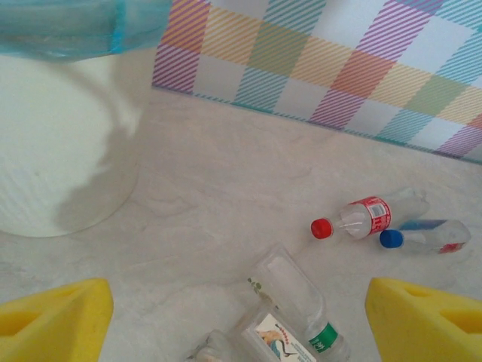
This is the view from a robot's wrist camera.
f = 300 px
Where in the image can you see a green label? (324, 338)
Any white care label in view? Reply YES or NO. NO.
